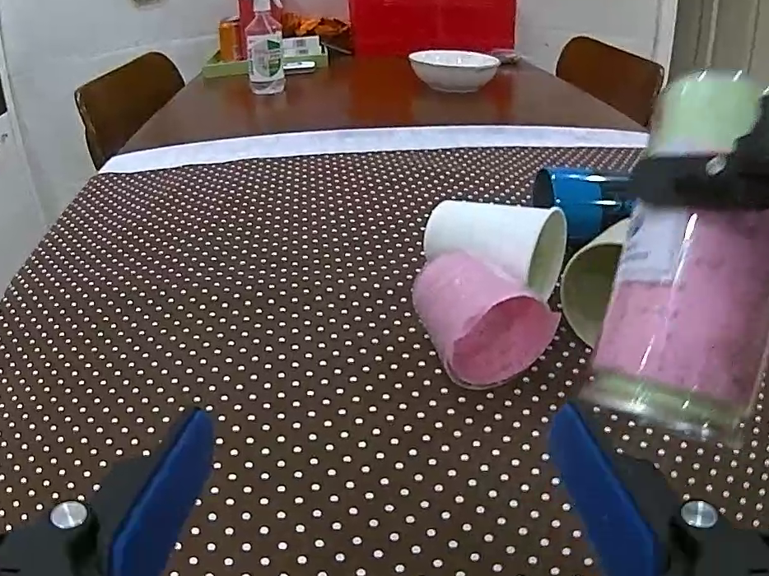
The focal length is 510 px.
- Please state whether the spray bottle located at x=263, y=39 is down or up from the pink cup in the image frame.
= up
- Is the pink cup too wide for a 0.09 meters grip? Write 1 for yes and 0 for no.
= 0
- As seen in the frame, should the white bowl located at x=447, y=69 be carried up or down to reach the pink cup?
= down
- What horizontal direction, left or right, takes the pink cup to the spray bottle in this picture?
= left
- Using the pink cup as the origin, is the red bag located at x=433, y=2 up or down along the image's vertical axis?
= up
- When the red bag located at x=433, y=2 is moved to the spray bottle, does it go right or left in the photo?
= left
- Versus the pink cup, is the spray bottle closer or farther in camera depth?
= farther
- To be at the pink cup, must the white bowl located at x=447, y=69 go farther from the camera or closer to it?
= closer
